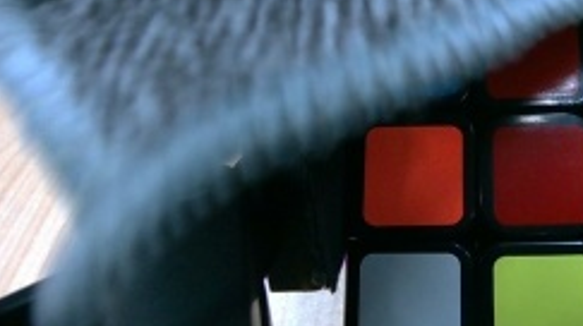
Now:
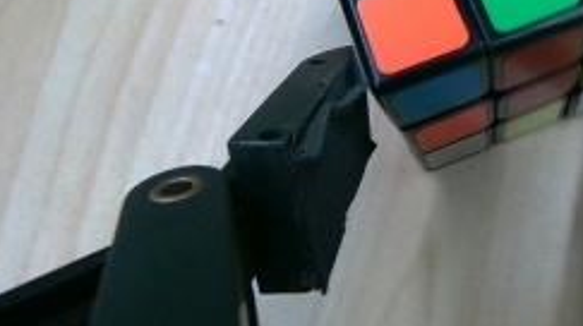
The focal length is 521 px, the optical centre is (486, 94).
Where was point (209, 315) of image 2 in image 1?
on the gripper
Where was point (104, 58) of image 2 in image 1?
out of view
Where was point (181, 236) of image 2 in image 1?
on the gripper
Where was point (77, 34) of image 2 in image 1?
out of view
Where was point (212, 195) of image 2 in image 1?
on the gripper
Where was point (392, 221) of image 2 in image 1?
out of view
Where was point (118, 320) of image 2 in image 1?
on the gripper
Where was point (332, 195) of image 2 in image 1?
on the gripper
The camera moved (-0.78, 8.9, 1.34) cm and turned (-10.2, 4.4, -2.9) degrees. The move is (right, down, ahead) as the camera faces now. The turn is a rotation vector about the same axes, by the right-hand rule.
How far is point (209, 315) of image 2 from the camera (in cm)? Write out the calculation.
In image 1: it moves with the camera, so can't triangulate
Estimated depth ≈ 4.7 cm
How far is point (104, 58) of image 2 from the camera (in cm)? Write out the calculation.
In image 1: out of view, so can't triangulate
Estimated depth ≈ 14.1 cm
